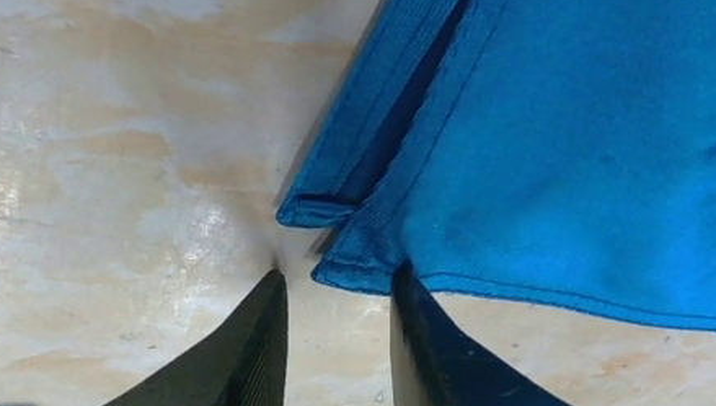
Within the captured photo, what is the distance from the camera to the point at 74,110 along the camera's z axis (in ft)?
0.358

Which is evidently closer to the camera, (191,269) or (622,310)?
(191,269)

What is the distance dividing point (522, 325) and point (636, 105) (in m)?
0.074

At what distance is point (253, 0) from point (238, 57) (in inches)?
0.40

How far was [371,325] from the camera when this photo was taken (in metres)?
0.172

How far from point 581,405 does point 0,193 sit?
0.184m

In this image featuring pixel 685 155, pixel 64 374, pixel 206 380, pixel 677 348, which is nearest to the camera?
pixel 206 380

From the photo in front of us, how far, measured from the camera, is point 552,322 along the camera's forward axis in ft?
0.607

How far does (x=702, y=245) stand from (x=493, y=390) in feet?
0.344

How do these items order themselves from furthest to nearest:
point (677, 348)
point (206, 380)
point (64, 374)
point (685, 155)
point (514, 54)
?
point (677, 348) > point (64, 374) > point (685, 155) > point (514, 54) > point (206, 380)

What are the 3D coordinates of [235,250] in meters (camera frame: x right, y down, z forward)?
(-0.025, 0.009, 0.142)

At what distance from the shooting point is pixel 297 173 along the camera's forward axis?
12.9 centimetres

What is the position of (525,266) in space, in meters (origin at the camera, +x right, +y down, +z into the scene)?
(0.038, 0.014, 0.160)

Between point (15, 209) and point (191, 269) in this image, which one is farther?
point (191, 269)

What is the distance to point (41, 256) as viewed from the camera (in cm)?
13.2

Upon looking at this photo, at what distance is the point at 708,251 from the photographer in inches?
6.69

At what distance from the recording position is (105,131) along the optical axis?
0.114 meters

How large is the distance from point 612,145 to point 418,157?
1.53 inches

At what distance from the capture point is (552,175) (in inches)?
5.49

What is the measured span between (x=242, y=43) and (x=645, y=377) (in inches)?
6.89

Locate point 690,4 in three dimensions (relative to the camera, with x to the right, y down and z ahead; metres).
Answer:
(0.053, -0.032, 0.114)

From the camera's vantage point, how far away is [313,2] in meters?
0.103
